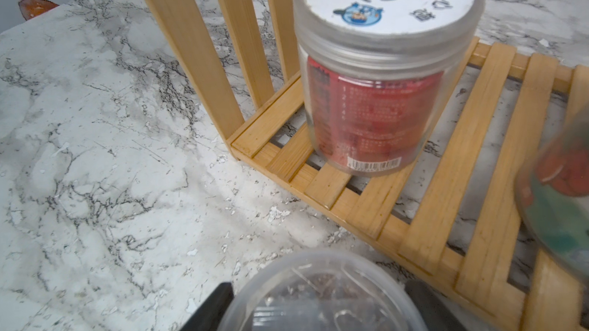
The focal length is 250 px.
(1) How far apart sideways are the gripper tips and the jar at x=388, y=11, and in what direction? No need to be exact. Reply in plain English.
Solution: Something like 28 mm right.
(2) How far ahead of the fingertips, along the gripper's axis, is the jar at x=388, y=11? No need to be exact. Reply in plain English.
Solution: 51 mm forward.
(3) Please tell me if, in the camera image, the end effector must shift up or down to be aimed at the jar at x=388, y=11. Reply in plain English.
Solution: In the picture, up.
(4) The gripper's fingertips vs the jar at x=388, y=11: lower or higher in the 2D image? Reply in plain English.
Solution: The gripper's fingertips are lower in the 2D image.
